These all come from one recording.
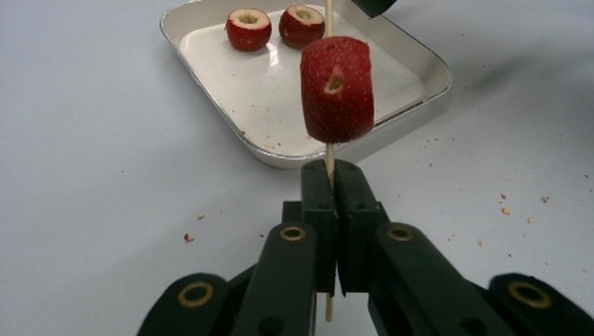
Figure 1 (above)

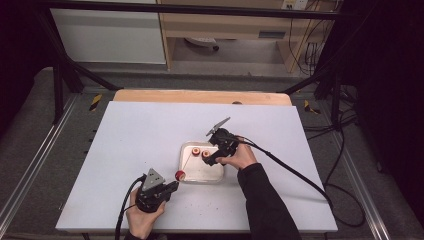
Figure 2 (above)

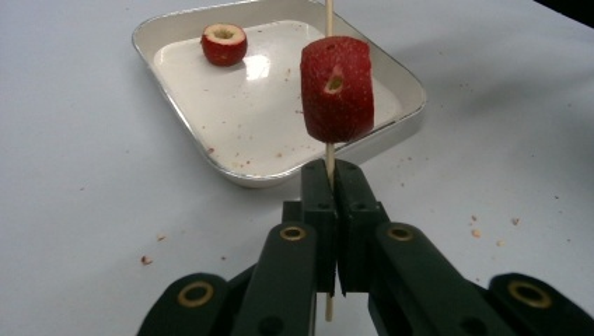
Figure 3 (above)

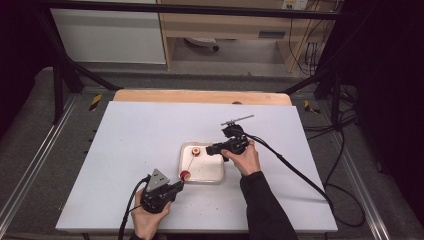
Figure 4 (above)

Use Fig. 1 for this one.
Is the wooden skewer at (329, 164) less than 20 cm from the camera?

Yes.

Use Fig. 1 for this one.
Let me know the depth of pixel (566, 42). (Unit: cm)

28.2

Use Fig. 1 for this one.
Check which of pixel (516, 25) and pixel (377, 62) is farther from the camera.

pixel (516, 25)

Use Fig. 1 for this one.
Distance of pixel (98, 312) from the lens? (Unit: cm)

11.0

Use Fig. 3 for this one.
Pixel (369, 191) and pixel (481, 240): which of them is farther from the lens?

pixel (481, 240)

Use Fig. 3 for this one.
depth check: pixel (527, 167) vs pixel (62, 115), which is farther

pixel (527, 167)

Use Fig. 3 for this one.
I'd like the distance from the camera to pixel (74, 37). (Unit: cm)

20.4

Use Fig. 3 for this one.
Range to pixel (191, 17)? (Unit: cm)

21.2

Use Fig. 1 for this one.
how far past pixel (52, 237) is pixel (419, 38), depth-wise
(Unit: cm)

13.0

